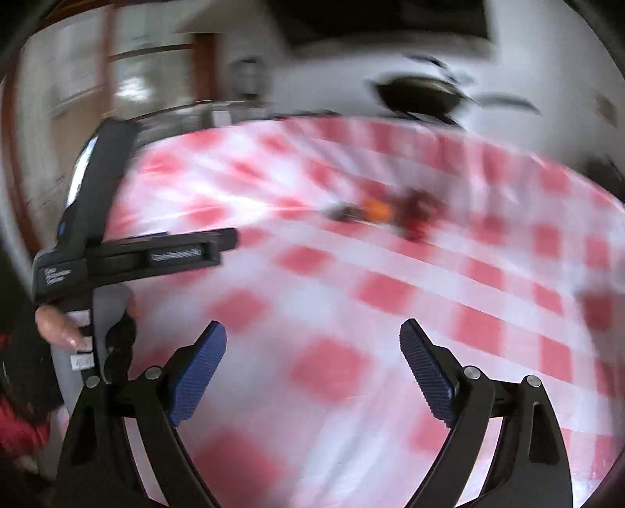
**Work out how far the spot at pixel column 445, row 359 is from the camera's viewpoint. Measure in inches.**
2.9 in

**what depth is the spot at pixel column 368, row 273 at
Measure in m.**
0.300 m

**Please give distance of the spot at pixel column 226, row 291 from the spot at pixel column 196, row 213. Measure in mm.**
168 mm

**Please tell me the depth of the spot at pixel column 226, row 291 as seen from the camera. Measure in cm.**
28.1 cm

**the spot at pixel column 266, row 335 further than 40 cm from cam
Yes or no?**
No

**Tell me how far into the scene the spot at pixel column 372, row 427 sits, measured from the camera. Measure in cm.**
14.5 cm

